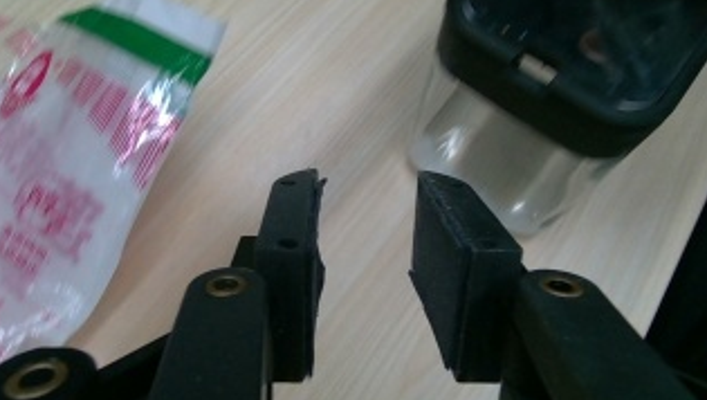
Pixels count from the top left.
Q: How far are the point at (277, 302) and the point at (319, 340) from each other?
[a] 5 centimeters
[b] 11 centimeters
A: [b] 11 centimeters
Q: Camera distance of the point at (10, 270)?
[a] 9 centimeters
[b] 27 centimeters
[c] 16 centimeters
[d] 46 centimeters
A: [c] 16 centimeters
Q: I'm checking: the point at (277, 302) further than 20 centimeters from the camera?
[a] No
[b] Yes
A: [a] No
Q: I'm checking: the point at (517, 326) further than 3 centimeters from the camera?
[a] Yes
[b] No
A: [a] Yes
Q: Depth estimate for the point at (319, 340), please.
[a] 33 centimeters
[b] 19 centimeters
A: [b] 19 centimeters
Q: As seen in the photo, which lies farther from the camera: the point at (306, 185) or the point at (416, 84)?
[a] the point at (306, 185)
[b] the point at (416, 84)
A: [b] the point at (416, 84)
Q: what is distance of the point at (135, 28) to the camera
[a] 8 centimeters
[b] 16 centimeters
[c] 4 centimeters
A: [b] 16 centimeters
